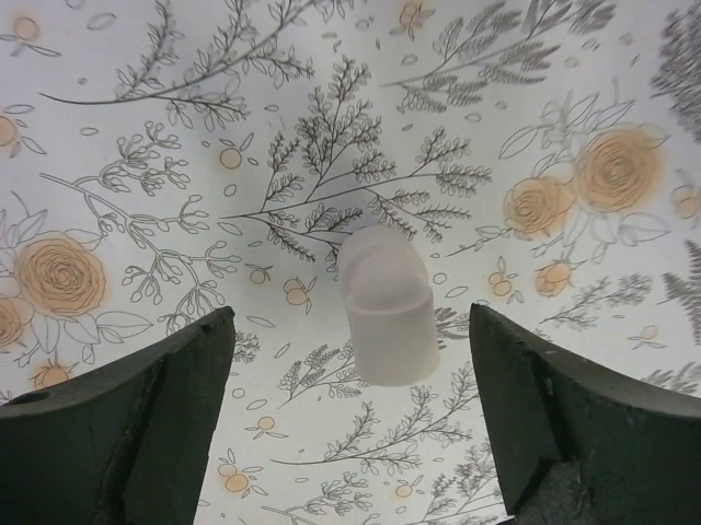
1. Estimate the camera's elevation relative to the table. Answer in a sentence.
It's 19.3 centimeters up.
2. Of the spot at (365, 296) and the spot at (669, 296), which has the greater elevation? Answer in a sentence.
It's the spot at (365, 296).
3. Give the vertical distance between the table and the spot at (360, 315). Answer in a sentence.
Its height is 5.1 centimeters.
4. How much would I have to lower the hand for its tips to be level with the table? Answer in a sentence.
I'd estimate 5.6 centimeters.
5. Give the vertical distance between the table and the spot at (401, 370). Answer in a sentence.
Its height is 5.7 centimeters.
